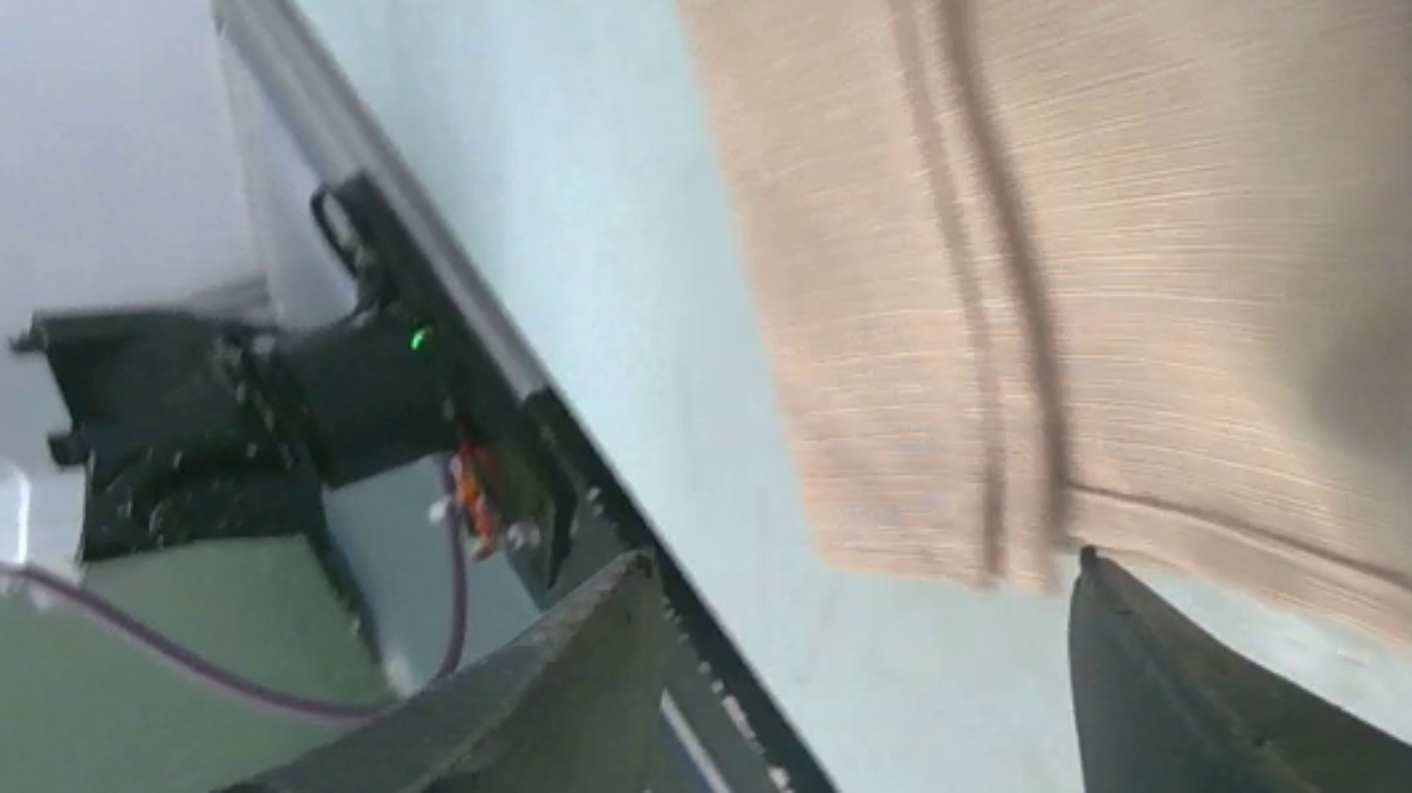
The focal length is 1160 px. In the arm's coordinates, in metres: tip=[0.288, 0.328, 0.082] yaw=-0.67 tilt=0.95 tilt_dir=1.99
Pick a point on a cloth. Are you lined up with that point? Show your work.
Cloth: at (1106, 36)
Where the gripper would land, going straight down: (1193, 419)
Offset right in the picture ≈ -0.024 m
Offset up in the picture ≈ 0.056 m
Picture right, in the arm's axes = (cos(yaw), sin(yaw)) = (cos(-0.67), sin(-0.67)) = (0.784, -0.621)
Picture up, in the arm's axes = (-sin(yaw), cos(yaw)) = (0.621, 0.784)
Move = offset right · picture right + offset up · picture up = -0.024 · (0.784, -0.621) + 0.056 · (0.621, 0.784) = (0.016, 0.059) m
Target = tip + move = (0.288, 0.328) + (0.016, 0.059) = (0.304, 0.387) m
Length of the move = √(0.016² + 0.059²) = 0.061 m
Lined up (within 0.02 m)? 0.061 ≥ 0.02, so no
